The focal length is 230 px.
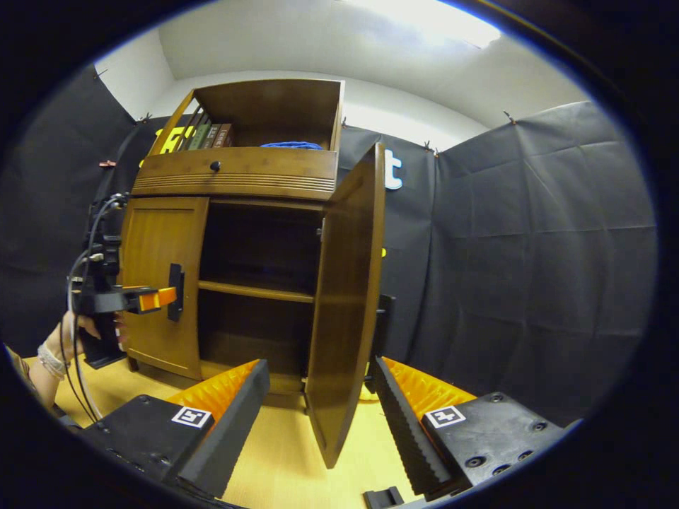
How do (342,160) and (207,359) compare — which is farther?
(342,160)

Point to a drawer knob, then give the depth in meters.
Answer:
(214, 167), 0.439 meters

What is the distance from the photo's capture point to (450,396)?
79 millimetres

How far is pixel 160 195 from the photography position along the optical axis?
0.430 metres

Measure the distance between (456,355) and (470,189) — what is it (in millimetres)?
897

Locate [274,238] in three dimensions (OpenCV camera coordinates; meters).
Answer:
(-0.229, -0.065, 0.779)

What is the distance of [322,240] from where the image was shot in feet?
1.539

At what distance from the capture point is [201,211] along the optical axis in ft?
1.464

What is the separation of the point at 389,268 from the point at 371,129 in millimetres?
1011

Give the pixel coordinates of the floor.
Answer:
(291, 452)

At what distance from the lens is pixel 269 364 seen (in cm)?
61.2

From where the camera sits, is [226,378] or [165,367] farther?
[165,367]

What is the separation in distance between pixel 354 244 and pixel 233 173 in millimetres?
395

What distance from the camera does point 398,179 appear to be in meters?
1.179

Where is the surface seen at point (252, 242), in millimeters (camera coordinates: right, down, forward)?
(-307, -48, 763)

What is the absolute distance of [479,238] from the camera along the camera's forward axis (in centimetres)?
87.2

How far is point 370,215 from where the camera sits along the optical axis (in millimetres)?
212

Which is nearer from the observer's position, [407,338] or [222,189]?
[222,189]

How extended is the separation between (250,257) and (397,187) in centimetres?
86.9
